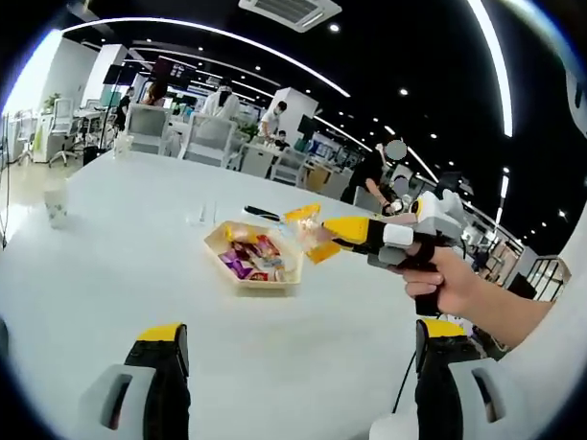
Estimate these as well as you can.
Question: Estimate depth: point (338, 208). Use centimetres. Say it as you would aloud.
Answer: One hundred twenty centimetres

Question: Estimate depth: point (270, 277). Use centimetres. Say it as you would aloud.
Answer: Thirty-seven centimetres

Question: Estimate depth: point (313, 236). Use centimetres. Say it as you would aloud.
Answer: Twenty-three centimetres

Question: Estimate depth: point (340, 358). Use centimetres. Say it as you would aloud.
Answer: Twenty-six centimetres

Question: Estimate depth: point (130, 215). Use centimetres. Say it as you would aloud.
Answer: Thirty-five centimetres

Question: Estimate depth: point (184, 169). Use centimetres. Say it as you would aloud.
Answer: Seventy-six centimetres

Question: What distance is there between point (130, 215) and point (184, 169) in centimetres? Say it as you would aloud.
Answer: Forty-seven centimetres

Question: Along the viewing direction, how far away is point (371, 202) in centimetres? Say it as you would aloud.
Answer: One hundred sixty-five centimetres

